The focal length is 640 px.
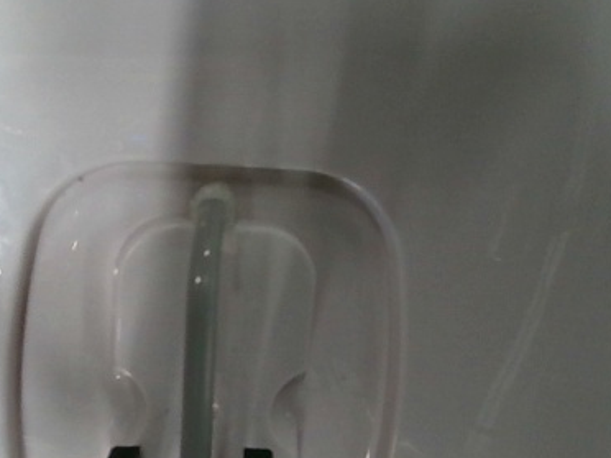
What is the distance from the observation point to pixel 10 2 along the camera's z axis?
0.135 meters

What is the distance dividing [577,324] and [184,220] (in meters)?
0.112

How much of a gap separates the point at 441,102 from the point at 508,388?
8.3 cm

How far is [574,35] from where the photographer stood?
0.165 meters

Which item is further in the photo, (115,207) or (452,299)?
(452,299)

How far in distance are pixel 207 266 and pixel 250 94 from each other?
0.043m

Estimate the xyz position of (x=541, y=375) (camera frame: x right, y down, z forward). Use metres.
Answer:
(0.066, 0.041, 0.186)

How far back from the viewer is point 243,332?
0.164 metres

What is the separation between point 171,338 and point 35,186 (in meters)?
0.051

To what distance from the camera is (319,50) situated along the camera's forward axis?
6.00 inches

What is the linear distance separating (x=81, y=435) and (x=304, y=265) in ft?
0.243

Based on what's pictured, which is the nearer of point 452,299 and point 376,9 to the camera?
point 376,9

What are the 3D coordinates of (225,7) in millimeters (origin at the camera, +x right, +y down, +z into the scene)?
(-18, -51, 146)

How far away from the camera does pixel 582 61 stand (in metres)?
0.167

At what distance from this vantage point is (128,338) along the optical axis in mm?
158

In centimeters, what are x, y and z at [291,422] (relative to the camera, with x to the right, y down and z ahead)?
(-0.4, 5.3, 17.2)

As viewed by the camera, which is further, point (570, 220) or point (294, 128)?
point (570, 220)

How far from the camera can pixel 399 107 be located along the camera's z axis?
16.0 cm

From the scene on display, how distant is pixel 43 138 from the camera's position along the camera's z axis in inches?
5.63

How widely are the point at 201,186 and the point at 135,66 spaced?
0.032 meters

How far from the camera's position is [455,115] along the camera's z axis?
16.4cm
